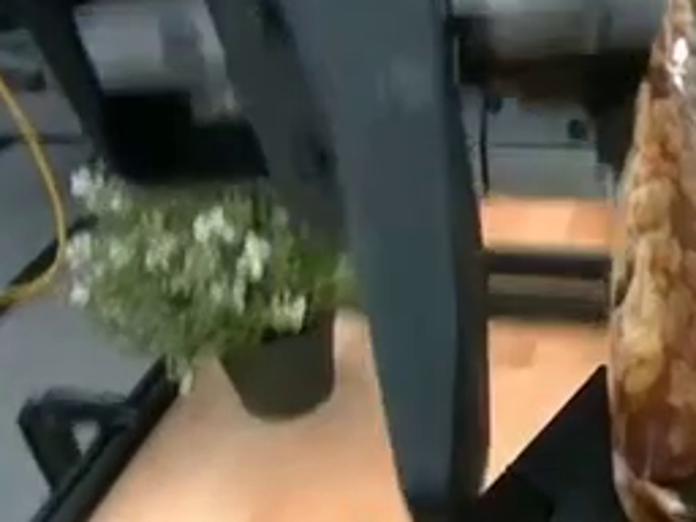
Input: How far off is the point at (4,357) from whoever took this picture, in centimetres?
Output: Roughly 233.0 cm.
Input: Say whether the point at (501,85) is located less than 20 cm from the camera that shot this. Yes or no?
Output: Yes.
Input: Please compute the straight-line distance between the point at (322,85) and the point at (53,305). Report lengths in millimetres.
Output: Roughly 2506 mm.
